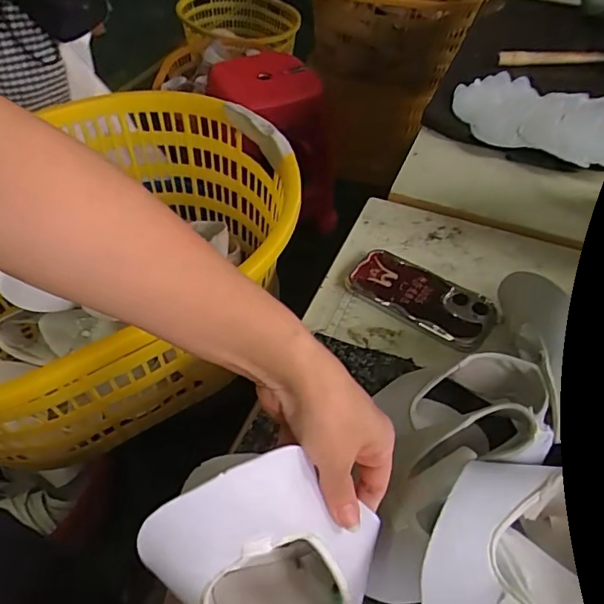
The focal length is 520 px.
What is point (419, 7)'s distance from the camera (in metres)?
1.42

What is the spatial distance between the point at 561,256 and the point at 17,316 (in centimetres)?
79.4

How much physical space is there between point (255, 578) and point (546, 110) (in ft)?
2.59

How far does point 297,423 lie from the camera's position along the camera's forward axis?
1.000 feet

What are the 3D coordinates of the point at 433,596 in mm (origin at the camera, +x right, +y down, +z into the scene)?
(80, 180, 323)

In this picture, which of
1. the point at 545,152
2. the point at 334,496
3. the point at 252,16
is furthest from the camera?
the point at 252,16

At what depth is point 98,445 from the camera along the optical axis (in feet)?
2.28

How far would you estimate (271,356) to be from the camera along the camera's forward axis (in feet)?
0.98

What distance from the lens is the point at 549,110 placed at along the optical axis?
0.82 meters

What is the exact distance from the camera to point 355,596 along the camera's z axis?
35.2 centimetres

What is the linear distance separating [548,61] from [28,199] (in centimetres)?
96.7

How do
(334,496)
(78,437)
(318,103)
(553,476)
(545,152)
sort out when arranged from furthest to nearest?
(318,103)
(545,152)
(78,437)
(553,476)
(334,496)

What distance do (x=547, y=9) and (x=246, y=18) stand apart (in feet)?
5.52

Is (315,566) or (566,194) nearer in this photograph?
(315,566)

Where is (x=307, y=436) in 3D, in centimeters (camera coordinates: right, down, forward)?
(0.3, 7.8, 30.5)

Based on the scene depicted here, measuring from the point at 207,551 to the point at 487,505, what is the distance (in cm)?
18.8

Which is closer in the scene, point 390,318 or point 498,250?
point 390,318

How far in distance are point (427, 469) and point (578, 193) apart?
1.645 ft

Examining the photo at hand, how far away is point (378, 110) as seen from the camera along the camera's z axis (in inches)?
63.27

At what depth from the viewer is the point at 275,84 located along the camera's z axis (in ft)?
4.75

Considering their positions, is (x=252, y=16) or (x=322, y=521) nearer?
(x=322, y=521)

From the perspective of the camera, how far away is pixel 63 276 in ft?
0.87

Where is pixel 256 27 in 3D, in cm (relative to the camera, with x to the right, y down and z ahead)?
(-21.1, -128.1, 239.9)
